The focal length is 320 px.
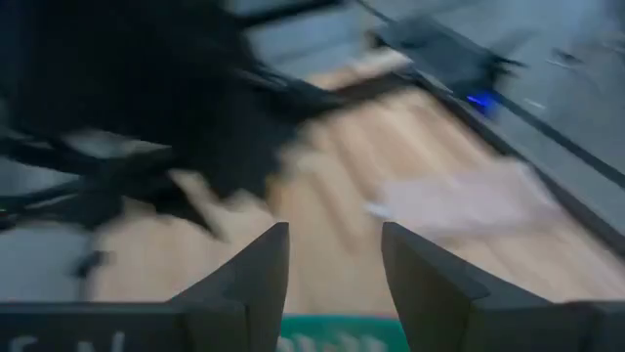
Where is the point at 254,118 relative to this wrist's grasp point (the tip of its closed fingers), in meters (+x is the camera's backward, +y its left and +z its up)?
(-0.058, 0.040, 0.050)

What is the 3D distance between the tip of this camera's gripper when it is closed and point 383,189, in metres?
0.424

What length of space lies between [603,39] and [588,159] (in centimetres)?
121.7

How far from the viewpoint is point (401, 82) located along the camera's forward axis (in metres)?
0.723

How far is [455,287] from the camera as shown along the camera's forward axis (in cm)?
6.3

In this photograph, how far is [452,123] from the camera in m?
0.622

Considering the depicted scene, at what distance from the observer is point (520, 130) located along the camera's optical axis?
1.724 meters

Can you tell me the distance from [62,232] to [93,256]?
0.413 feet

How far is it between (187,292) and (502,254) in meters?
0.478

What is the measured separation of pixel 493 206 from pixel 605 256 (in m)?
0.140

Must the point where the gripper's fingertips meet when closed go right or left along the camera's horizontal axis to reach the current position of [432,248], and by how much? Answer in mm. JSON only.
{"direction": "right", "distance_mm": 22}

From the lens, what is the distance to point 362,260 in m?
0.462

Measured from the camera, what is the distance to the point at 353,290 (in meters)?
0.434

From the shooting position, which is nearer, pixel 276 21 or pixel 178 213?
pixel 178 213

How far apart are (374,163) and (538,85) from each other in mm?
1964

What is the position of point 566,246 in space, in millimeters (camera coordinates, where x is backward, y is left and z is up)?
(-424, -349, -94)

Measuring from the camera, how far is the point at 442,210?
47.9 cm

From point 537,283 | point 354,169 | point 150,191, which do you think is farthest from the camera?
point 354,169

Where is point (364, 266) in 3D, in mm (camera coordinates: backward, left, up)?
(-456, -79, -128)

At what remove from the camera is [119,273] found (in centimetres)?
52.2

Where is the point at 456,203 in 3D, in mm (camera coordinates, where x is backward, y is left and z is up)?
(-485, -226, -40)

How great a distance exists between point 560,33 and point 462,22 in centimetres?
69.4

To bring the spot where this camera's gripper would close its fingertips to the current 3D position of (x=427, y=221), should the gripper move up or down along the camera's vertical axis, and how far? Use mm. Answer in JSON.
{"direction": "down", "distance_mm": 46}

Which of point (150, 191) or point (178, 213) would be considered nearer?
point (150, 191)

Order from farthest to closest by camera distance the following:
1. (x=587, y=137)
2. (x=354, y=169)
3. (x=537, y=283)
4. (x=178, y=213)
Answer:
(x=587, y=137)
(x=354, y=169)
(x=537, y=283)
(x=178, y=213)

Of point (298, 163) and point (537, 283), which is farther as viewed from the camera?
point (298, 163)

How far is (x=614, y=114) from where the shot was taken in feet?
5.491
